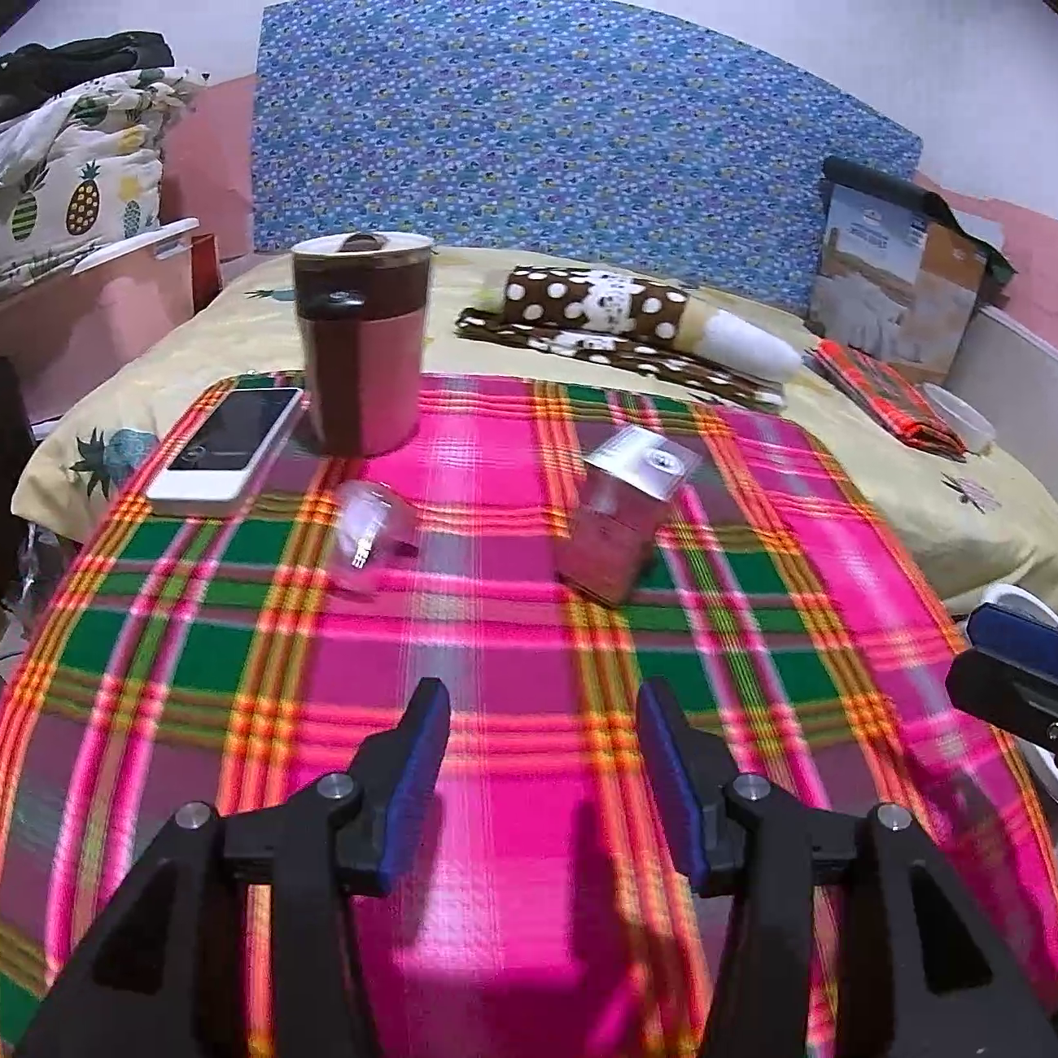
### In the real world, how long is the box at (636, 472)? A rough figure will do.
About 0.08m

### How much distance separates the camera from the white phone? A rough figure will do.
About 0.25m

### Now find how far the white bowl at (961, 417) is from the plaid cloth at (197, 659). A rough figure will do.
About 1.47m

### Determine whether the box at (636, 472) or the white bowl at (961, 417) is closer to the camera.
The box

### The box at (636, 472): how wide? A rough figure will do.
About 0.04m

